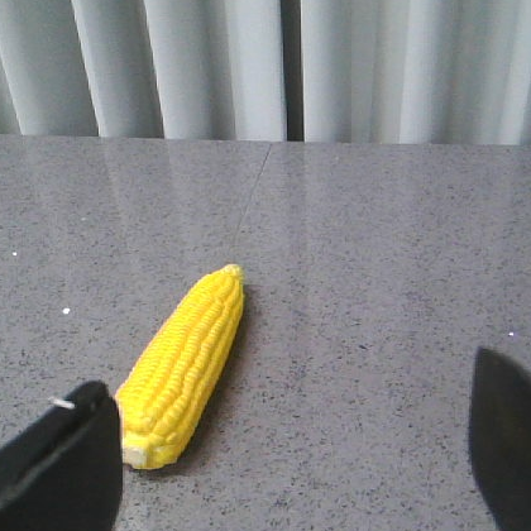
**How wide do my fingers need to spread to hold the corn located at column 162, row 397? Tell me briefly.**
Width-wise, the corn located at column 162, row 397 comes in at 0.047m.

